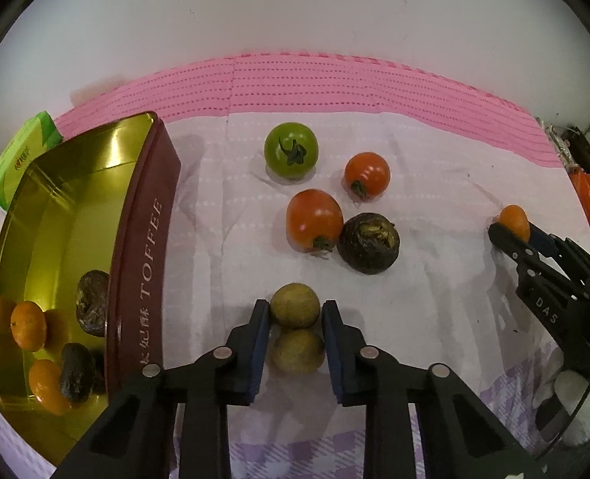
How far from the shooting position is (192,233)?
0.146 metres

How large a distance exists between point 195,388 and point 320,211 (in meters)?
0.100

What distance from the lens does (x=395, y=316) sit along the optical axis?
12.9cm

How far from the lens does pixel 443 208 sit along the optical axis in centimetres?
16.3

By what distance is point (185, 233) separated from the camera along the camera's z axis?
0.146 m

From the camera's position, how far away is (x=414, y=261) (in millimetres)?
144

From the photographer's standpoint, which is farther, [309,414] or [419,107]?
[419,107]

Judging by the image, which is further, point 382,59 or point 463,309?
point 382,59

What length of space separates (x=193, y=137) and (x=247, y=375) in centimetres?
18.8

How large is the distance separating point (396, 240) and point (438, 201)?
0.071 meters

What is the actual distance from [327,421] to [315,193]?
128 millimetres

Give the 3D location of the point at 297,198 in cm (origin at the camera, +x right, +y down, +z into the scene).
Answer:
(0.1, -2.3, 13.2)

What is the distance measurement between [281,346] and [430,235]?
12.4cm

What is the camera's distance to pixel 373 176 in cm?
14.4

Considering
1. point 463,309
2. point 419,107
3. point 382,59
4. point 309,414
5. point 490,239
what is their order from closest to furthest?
point 309,414, point 463,309, point 490,239, point 419,107, point 382,59

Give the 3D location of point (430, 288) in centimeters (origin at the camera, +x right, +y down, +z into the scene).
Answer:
(8.7, 3.1, 13.6)

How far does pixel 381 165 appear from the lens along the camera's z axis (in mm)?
146

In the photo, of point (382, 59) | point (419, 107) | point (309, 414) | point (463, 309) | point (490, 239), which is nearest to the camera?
point (309, 414)

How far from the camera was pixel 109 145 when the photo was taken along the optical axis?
14.3cm

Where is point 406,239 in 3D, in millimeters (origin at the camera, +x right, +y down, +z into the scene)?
(75, 0, 150)

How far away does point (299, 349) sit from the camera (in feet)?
0.336

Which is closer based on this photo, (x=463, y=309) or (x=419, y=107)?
(x=463, y=309)

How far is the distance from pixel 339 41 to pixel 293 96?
0.150 metres
